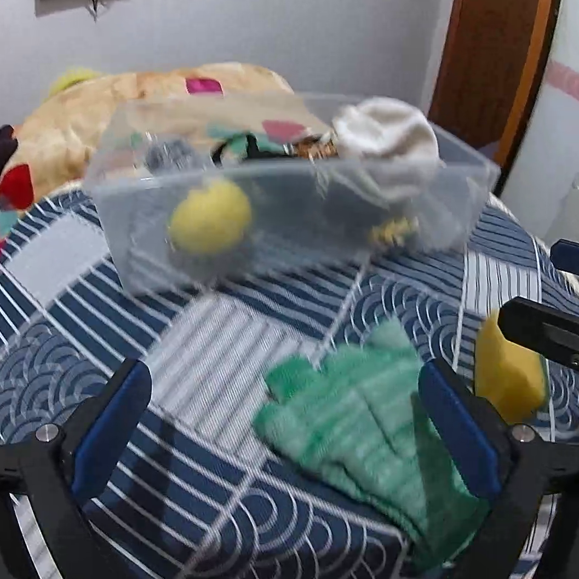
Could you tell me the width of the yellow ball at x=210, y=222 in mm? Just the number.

43

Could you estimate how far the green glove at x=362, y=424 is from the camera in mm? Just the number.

112

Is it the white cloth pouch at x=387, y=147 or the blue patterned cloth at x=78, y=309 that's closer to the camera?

blue patterned cloth

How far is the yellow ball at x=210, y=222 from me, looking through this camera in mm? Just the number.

162

